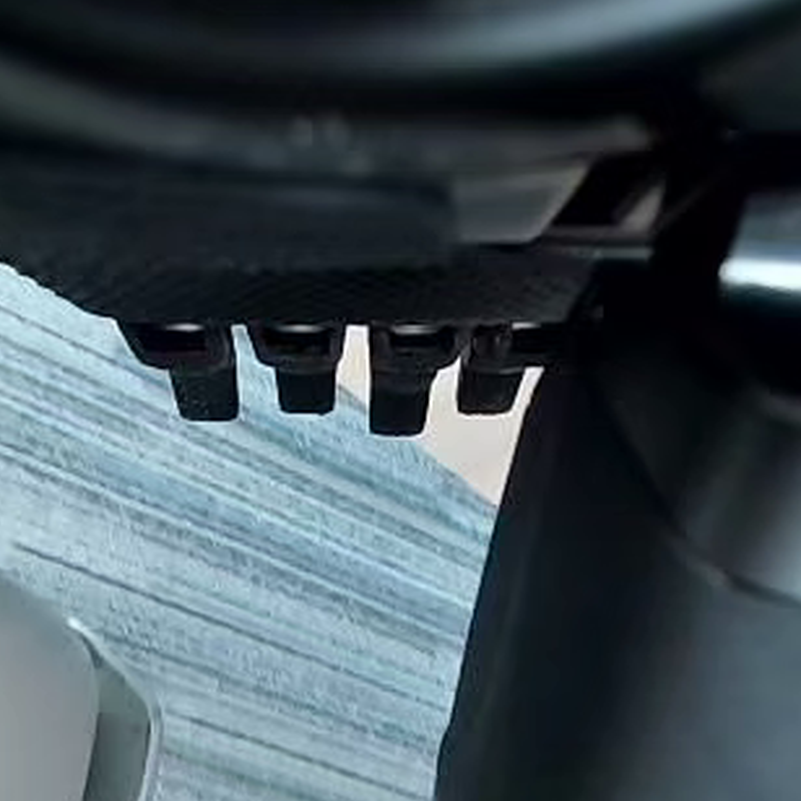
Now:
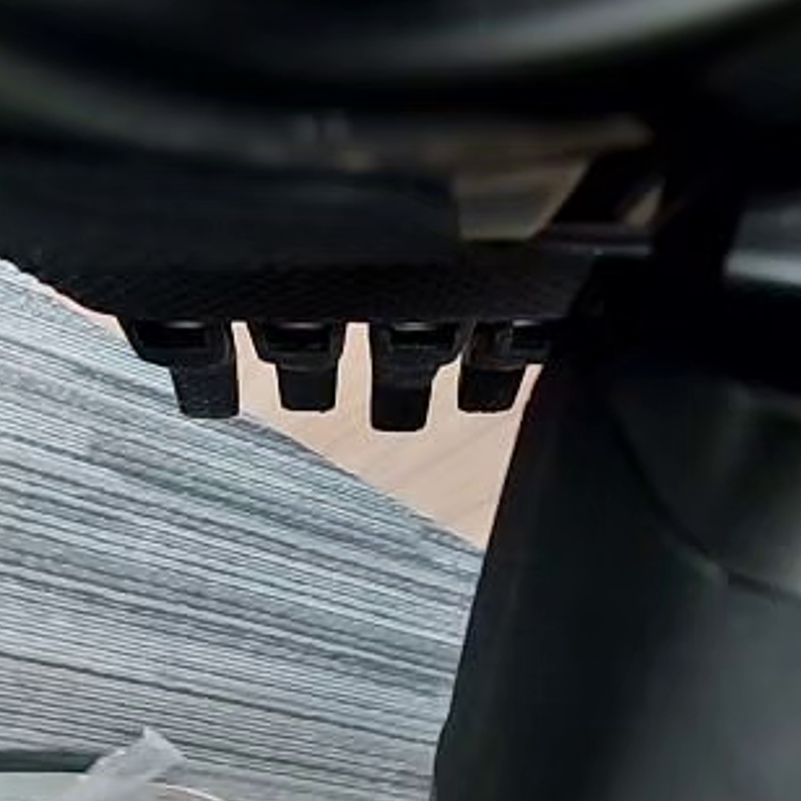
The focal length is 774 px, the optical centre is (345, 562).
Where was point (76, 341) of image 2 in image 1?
hidden
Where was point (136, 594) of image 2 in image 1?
[139, 498]
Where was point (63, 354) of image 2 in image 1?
hidden
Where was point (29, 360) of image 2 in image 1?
hidden
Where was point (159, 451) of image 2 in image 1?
hidden
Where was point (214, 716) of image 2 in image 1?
[203, 637]
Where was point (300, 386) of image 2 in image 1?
on the gripper
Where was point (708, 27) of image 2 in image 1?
on the gripper
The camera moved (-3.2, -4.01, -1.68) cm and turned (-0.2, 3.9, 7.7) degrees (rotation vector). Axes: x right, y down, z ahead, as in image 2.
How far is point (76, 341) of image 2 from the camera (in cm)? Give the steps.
Same point in image 1: hidden, so can't triangulate
Estimated depth ≈ 51.2 cm
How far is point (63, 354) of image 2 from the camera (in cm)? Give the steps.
Same point in image 1: hidden, so can't triangulate
Estimated depth ≈ 50.8 cm
